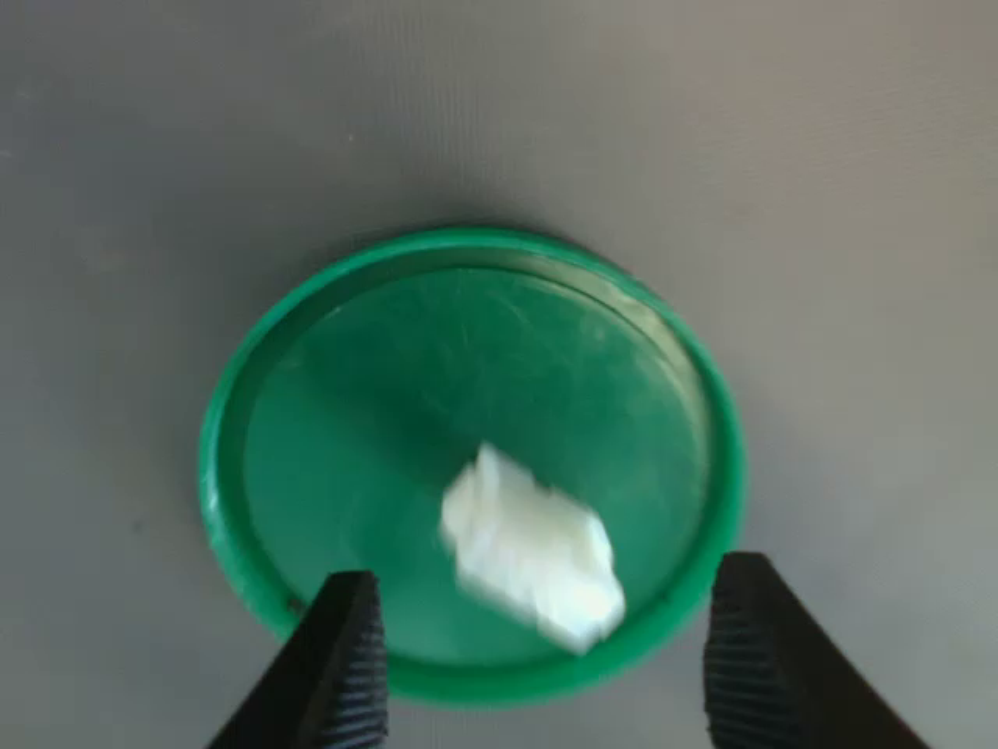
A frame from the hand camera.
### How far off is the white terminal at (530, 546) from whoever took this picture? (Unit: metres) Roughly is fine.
0.15 m

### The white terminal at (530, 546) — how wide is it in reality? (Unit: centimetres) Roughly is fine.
2 cm

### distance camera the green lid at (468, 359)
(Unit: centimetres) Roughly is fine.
15 cm

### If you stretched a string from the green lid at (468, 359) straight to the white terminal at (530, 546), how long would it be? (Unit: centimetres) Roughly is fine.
3 cm

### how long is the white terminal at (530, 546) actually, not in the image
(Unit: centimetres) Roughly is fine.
4 cm

